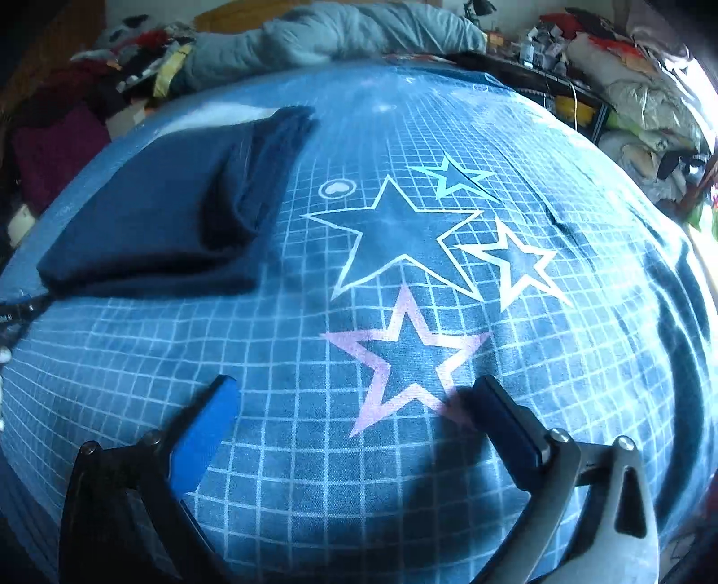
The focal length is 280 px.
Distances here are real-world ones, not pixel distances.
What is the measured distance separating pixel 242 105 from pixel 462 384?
0.447 meters

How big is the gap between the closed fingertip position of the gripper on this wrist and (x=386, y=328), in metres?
0.027

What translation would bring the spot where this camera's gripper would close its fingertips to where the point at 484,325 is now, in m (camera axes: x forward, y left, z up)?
(0.001, -0.063, 0.024)

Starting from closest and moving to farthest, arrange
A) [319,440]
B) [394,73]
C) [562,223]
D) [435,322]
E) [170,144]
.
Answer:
[319,440] < [435,322] < [562,223] < [170,144] < [394,73]

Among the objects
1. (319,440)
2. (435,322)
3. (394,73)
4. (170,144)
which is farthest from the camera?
(394,73)

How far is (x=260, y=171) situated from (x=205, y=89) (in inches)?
50.33

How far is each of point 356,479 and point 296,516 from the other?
2.9 cm

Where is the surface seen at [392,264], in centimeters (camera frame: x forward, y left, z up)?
(15.4, -1.9, 2.1)

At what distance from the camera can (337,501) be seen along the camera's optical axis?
85 mm

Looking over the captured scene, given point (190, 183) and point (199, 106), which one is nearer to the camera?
point (190, 183)

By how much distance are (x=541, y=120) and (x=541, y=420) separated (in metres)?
0.512

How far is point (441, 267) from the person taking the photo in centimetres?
15.3

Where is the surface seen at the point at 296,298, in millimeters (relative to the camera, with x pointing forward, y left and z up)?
(144, 33, 2)

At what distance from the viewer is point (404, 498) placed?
0.085m

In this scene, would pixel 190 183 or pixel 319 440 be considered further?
pixel 190 183

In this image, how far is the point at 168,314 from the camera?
14.2 centimetres

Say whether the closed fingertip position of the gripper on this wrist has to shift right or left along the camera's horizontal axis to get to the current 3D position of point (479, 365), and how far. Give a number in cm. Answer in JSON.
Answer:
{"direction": "right", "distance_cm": 5.5}

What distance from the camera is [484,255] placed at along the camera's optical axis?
0.157 m

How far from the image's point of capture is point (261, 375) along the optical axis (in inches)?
4.74

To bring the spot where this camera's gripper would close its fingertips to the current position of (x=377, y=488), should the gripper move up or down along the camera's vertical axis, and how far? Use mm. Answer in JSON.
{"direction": "down", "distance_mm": 35}

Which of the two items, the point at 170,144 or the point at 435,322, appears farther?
the point at 170,144

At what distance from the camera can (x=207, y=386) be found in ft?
0.380

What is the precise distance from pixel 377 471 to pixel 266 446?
4.7cm

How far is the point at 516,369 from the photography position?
4.52 inches

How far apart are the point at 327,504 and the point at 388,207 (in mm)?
177

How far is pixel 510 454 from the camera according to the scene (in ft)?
0.229

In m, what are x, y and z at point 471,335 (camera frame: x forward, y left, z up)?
(0.128, -0.055, -0.017)
